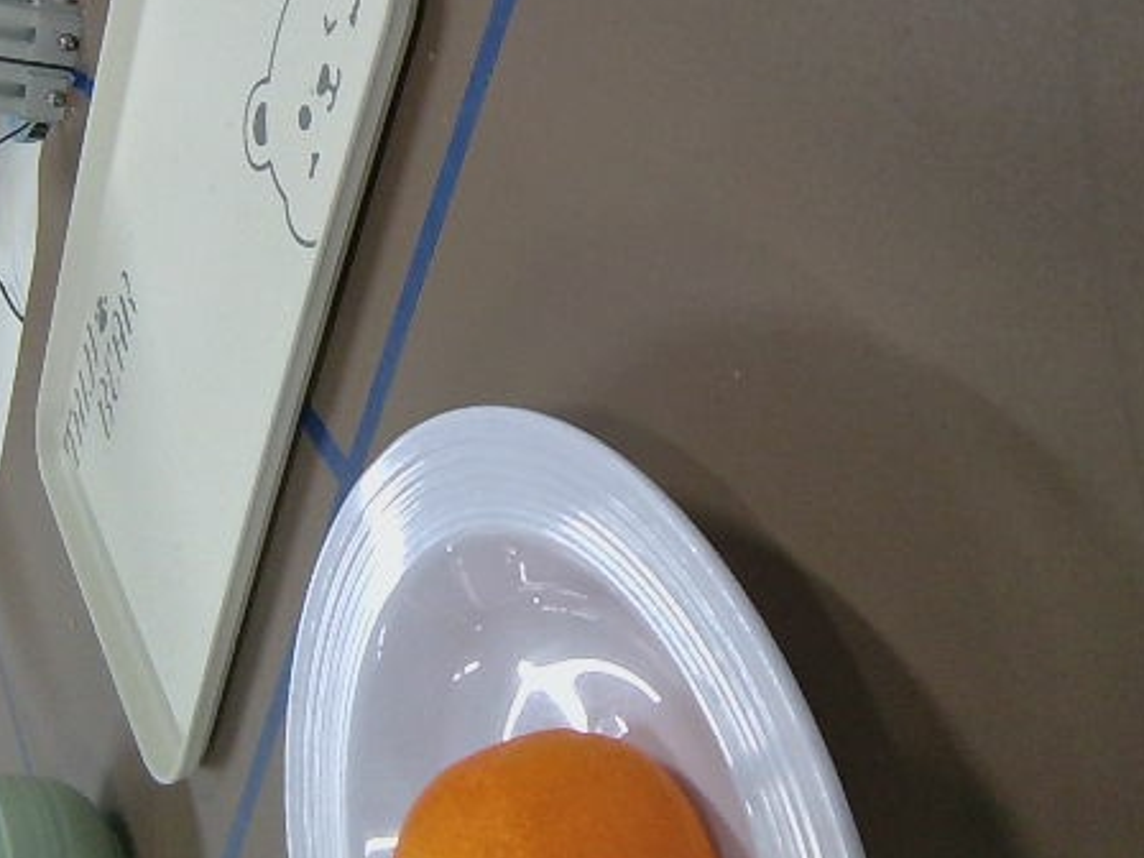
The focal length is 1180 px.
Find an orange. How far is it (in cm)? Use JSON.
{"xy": [552, 823], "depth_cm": 21.7}
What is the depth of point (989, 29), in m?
0.210
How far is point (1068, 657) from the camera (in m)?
0.195
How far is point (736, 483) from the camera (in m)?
0.255
